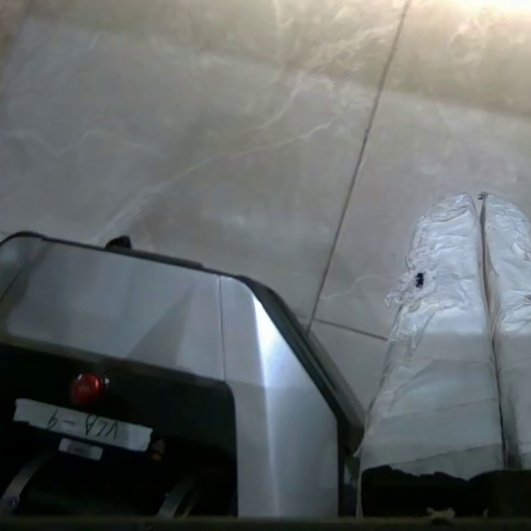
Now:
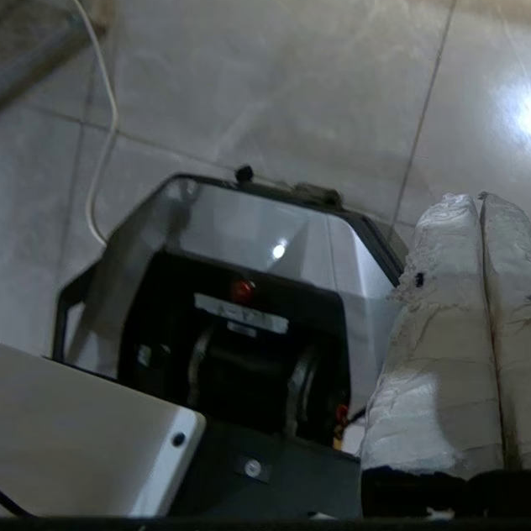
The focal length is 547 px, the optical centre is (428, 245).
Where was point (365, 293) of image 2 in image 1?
[266, 381]
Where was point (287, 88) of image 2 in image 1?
[191, 170]
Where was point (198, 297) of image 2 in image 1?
[21, 404]
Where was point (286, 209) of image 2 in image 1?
[163, 272]
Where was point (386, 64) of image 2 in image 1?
[307, 143]
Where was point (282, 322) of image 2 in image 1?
[143, 433]
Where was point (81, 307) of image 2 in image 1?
out of view
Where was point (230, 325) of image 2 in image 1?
[64, 444]
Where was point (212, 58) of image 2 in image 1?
[105, 139]
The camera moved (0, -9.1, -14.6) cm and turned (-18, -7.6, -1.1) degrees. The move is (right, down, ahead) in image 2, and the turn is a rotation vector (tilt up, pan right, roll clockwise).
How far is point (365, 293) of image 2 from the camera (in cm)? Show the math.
Match in image 1: (266, 381)
Lens distortion: small
Corrected for the turn = (266, 381) rotated by (18, 7.6, 1.1) degrees = (345, 203)
Shift in y = 203 - 293 = -90 px
Pixels from centre = 203 - 245 = -42 px
Depth = (focal length * move down - pixels from centre * move ahead) / shift = (547 * (-9.1) - (-42) * (-14.6)) / (-90) = (-4977.7 - 613.2) / (-90) = -5590.9 / (-90) = 62.1 cm
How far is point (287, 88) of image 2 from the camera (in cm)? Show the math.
Match in image 1: (191, 170)
Lens distortion: small
Corrected for the turn = (191, 170) rotated by (18, 7.6, 1.1) degrees = (258, -15)
Shift in y = -15 - 88 = -103 px
Pixels from centre = -15 - 245 = -260 px
Depth = (focal length * move down - pixels from centre * move ahead) / shift = (547 * (-9.1) - (-260) * (-14.6)) / (-103) = (-4977.7 - 3796) / (-103) = -8773.7 / (-103) = 85.2 cm
